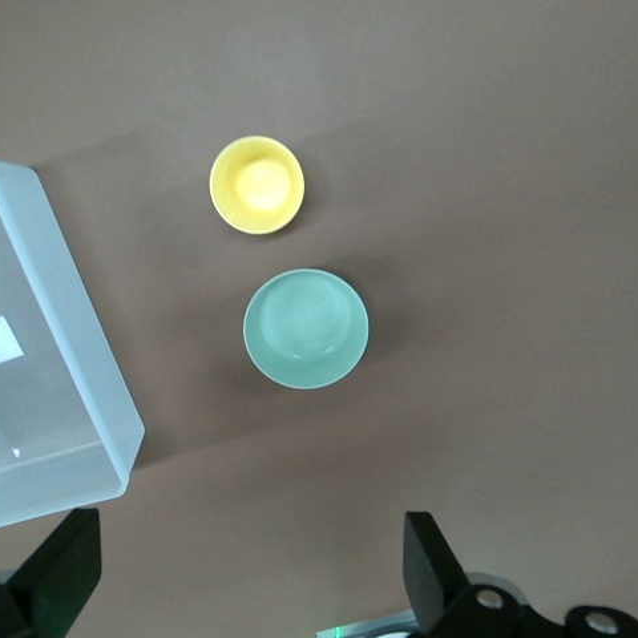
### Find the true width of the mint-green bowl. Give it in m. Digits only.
0.12

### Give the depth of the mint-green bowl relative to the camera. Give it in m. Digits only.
0.53

